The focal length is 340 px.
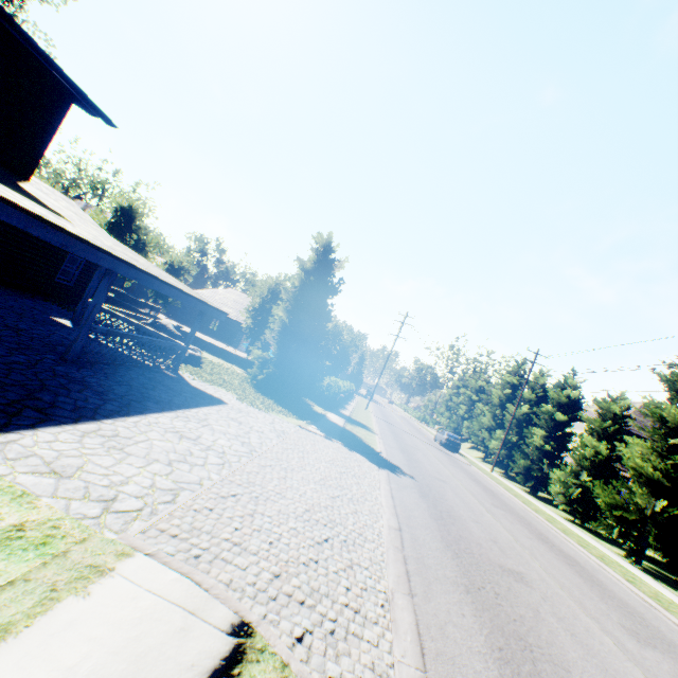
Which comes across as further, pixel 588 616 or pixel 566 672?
pixel 588 616

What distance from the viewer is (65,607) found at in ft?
8.49

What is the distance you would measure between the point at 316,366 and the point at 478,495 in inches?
396

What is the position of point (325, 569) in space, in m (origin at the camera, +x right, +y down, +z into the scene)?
(-0.18, 3.16, 4.65)

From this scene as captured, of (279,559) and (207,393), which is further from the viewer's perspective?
(207,393)

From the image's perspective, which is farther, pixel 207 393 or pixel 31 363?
pixel 207 393

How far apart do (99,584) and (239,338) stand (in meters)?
44.4

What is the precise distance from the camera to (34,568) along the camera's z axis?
287 centimetres

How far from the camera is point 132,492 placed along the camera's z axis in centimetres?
455

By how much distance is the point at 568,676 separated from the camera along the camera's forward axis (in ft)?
15.5

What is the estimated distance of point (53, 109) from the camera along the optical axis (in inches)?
396

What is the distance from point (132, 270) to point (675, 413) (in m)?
23.6

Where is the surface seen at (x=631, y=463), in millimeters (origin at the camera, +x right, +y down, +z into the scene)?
(14946, 6351, 17297)

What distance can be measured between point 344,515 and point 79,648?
4.93 m

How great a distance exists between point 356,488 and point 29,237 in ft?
59.7

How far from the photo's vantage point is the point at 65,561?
3010mm

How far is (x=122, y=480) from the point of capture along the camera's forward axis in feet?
15.4

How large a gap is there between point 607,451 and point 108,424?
2624 centimetres

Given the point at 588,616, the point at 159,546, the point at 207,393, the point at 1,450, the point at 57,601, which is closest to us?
the point at 57,601

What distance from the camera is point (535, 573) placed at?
27.9 ft

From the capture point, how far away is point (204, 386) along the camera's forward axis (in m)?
13.2

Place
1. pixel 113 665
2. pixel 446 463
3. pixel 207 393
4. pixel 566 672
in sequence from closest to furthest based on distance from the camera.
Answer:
pixel 113 665, pixel 566 672, pixel 207 393, pixel 446 463

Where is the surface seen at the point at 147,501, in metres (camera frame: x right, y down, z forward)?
(-2.53, 2.15, 4.48)
